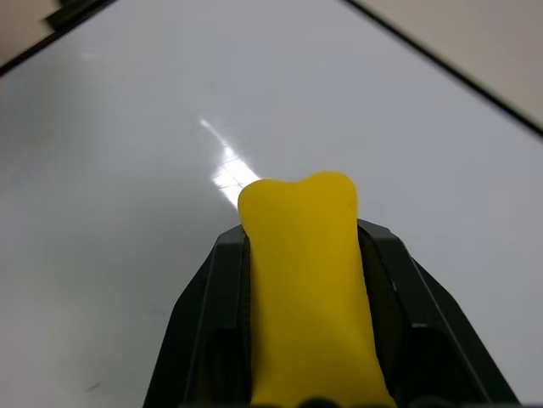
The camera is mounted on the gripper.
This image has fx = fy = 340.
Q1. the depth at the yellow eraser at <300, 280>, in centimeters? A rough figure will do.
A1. About 7 centimeters.

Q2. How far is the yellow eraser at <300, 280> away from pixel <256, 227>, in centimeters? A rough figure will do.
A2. About 2 centimeters.

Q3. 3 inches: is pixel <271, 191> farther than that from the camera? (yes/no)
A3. Yes.

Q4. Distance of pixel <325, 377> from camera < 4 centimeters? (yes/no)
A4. No.

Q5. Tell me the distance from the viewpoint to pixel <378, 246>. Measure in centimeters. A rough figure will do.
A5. About 7 centimeters.

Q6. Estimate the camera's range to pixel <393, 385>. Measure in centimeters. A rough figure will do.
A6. About 6 centimeters.

